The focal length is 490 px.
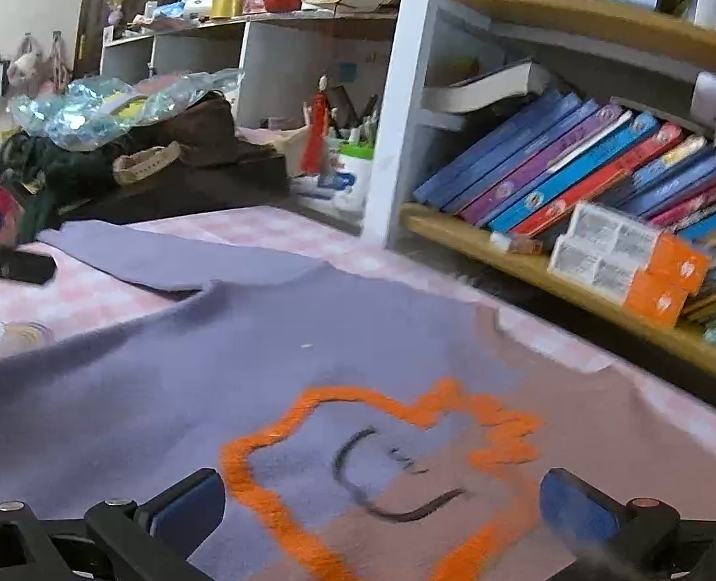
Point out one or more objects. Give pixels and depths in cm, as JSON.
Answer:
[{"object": "lilac-and-tan sweater", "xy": [146, 392], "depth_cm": 25.8}]

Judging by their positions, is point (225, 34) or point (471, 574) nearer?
point (471, 574)

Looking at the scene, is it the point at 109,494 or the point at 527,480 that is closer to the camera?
the point at 109,494

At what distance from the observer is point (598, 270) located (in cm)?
44.6

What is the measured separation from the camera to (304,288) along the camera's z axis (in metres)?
0.409

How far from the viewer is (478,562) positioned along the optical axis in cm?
18.1

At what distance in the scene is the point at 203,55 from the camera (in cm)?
111.2

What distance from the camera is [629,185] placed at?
461 millimetres

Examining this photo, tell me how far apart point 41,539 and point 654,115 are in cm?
56.9

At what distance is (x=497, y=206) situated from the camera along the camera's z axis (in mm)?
570

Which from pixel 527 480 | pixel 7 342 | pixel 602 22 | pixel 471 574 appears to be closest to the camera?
pixel 471 574

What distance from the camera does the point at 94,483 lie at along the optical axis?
19.1 cm

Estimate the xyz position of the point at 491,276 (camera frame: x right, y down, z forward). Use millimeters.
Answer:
(156, -19, 569)

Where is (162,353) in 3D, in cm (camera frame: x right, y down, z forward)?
(-12.5, 3.7, 29.6)

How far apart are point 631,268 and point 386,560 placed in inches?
14.75

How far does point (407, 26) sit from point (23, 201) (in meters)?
0.647

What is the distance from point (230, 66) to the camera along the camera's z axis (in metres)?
1.175

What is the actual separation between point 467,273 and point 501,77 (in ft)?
0.775
